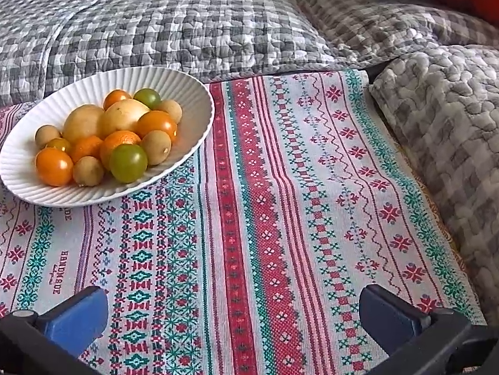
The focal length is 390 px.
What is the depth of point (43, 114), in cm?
38.7
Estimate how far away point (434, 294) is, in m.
0.238
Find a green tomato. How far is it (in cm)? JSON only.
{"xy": [129, 161], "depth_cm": 29.0}
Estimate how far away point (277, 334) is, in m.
0.232
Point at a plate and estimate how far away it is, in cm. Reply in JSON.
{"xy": [18, 152], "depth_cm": 34.6}
